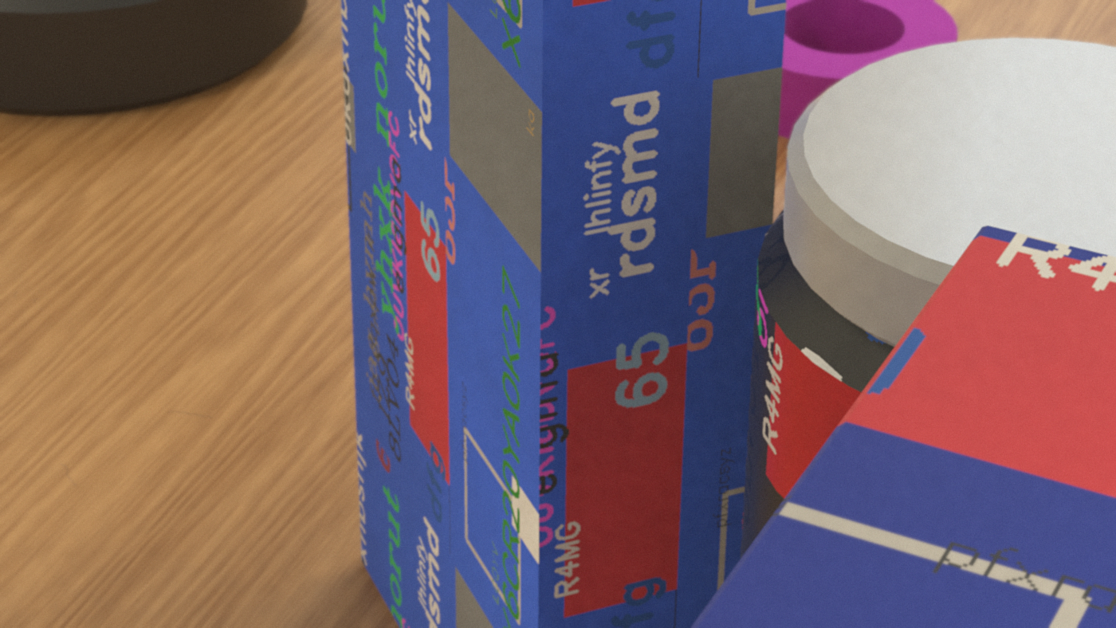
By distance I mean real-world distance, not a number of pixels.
Operator: For the log: distance between point (575,516) and point (557,364)?
Robot: 1.2 in
Operator: which one closer to camera, point (49,6) or point (1030,126)?
Robot: point (1030,126)
Operator: What's the as-the-crow-flies distance from point (49,6) to point (1030,126)?
Robot: 14.1 in
Operator: Which is closer to the camera if you compare point (425,201) and point (787,65)?
Robot: point (425,201)
Operator: What's the depth to point (32,212)?
Robot: 25.4 in
